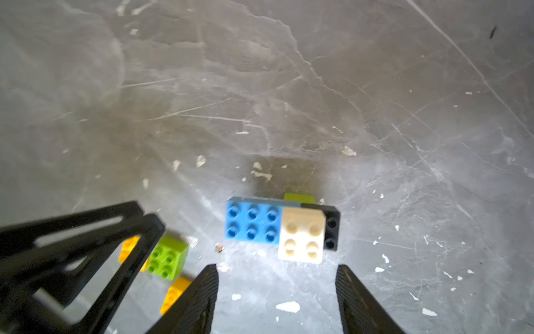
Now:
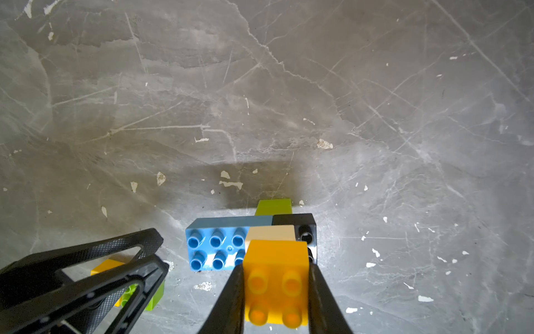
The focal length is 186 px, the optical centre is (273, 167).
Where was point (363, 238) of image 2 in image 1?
[375, 242]
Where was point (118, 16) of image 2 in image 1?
[191, 23]
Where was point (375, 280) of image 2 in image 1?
[383, 286]
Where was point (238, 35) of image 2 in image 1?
[287, 51]
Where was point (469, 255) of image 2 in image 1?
[474, 274]
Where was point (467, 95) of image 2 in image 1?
[479, 126]
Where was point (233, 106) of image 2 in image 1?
[274, 107]
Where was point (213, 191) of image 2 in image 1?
[244, 179]
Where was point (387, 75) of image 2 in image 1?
[410, 99]
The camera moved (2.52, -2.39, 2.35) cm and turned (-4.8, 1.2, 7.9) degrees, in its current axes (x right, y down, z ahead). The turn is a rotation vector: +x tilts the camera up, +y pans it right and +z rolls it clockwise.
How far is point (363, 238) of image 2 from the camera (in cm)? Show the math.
In image 1: (375, 242)
Lens distortion: small, but non-square pixels can throw off triangulation
Estimated depth: about 19.6 cm
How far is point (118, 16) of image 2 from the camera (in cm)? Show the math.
In image 1: (191, 23)
Lens distortion: small, but non-square pixels can throw off triangulation
Estimated depth: about 17.4 cm
